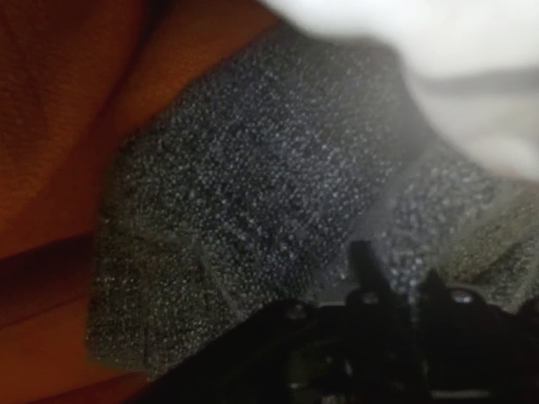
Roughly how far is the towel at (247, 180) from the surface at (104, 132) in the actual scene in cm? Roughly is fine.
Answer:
~9 cm.
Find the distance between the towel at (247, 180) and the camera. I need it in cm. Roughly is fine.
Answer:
~21 cm.
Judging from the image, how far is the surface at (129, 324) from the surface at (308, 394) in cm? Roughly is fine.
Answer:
~17 cm.
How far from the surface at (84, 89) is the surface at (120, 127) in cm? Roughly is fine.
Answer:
~4 cm.
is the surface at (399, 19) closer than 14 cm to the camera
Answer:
Yes.
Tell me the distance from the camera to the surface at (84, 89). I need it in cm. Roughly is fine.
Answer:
~21 cm.
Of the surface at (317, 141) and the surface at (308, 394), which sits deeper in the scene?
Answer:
The surface at (317, 141).
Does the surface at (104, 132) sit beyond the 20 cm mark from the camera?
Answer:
Yes.
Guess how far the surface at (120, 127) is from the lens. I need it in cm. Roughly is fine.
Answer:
~25 cm.
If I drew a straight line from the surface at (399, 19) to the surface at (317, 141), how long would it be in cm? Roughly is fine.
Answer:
~15 cm.
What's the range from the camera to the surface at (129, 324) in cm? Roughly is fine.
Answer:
~27 cm.
